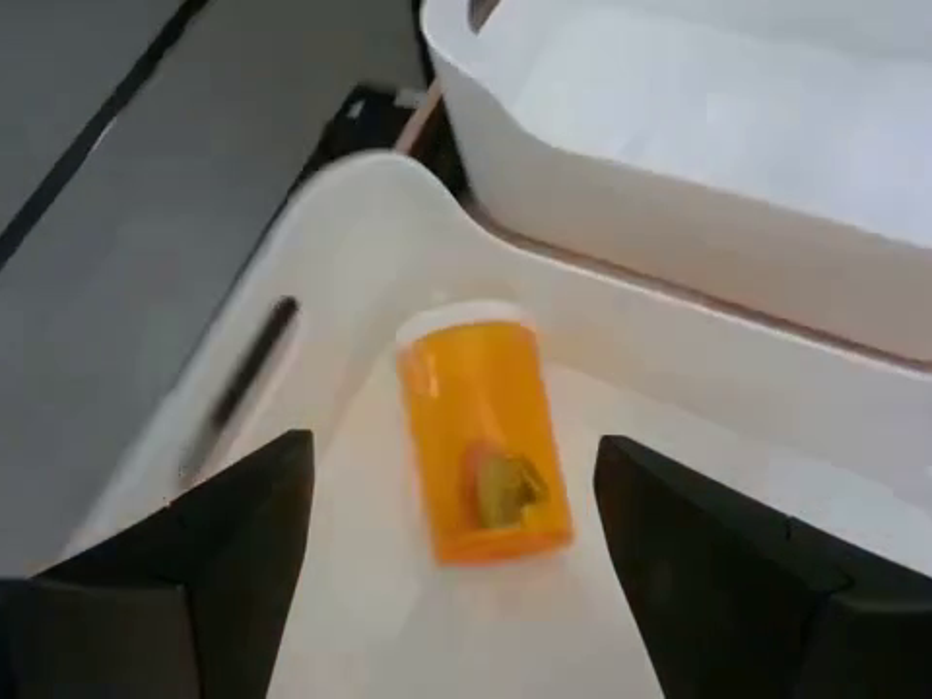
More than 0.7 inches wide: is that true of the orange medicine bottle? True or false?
True
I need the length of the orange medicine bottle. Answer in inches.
2.9 inches
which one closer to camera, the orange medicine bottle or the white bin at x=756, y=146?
The orange medicine bottle
